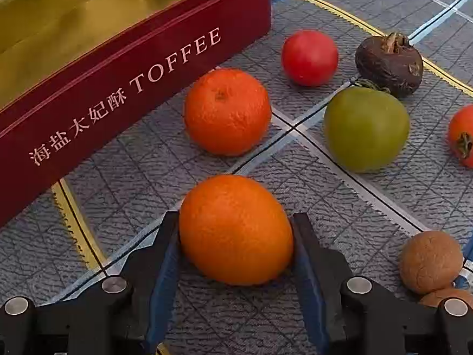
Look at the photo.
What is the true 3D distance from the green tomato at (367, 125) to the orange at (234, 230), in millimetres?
roughly 68 mm

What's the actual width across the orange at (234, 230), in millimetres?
Probably around 37 mm.

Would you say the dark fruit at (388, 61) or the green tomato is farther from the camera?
The dark fruit is deeper.

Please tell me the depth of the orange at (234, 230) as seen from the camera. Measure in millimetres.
I'd say 99 mm.

